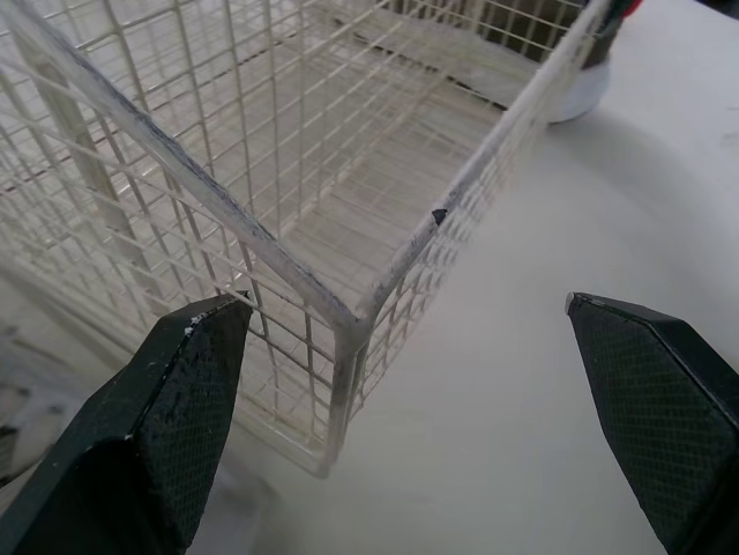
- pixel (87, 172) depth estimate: 10.5 centimeters.
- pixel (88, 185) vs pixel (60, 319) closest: Pixel (88, 185).
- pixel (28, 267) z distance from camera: 20.0 centimeters.
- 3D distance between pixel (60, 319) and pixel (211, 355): 15.9 centimeters.
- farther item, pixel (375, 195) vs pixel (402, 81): Pixel (402, 81).
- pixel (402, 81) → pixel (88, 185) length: 28.3 centimeters.
